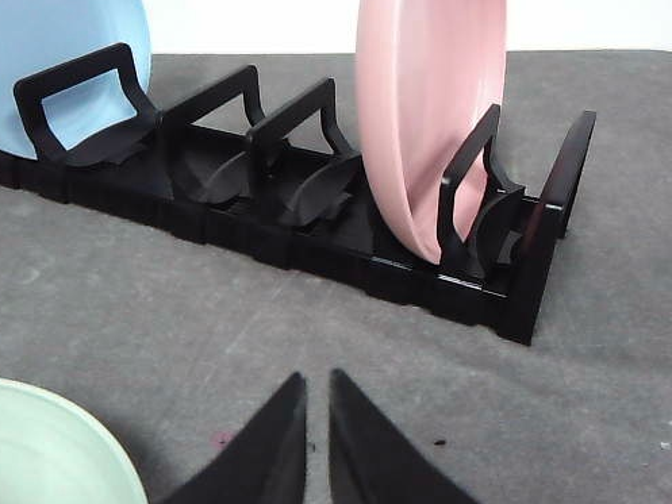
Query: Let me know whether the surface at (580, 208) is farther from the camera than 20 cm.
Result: Yes.
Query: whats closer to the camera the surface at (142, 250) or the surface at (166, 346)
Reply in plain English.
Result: The surface at (166, 346) is nearer the lens.
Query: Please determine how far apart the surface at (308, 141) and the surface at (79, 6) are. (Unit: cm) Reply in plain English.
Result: I'd say 20.1 cm.
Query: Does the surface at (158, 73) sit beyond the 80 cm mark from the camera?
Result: No.
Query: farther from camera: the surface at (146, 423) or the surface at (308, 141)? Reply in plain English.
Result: The more distant is the surface at (308, 141).
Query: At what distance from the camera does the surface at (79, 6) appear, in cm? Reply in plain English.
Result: 45.6 cm, roughly.
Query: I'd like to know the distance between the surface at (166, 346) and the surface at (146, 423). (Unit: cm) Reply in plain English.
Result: About 4.7 cm apart.
